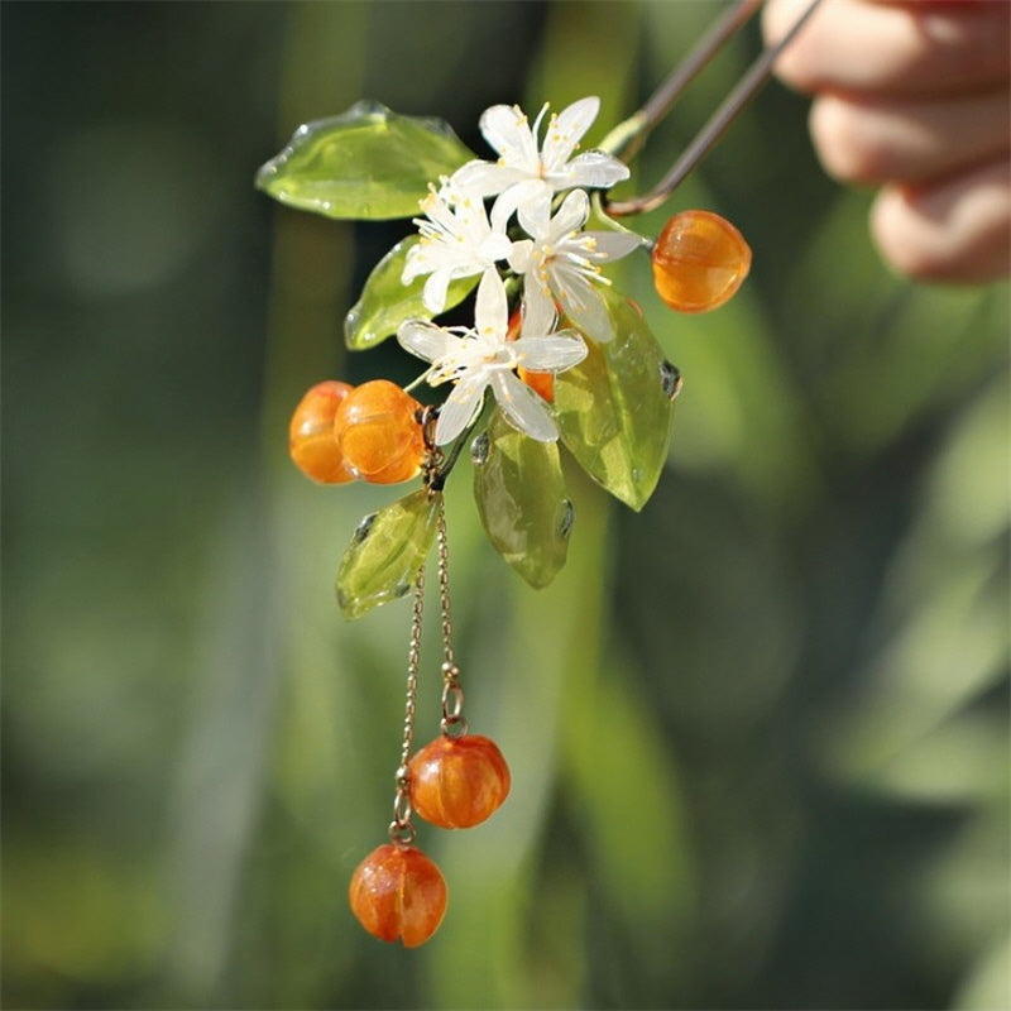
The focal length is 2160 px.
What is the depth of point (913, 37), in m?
0.40
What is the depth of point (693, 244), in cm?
30.1
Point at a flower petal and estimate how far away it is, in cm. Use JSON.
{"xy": [460, 406], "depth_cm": 29.4}
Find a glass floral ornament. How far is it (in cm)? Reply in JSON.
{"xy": [493, 363], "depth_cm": 29.2}
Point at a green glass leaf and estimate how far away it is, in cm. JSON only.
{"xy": [363, 164], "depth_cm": 32.2}
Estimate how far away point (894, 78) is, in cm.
41.1
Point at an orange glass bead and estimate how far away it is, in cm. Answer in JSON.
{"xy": [398, 895], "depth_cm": 30.6}
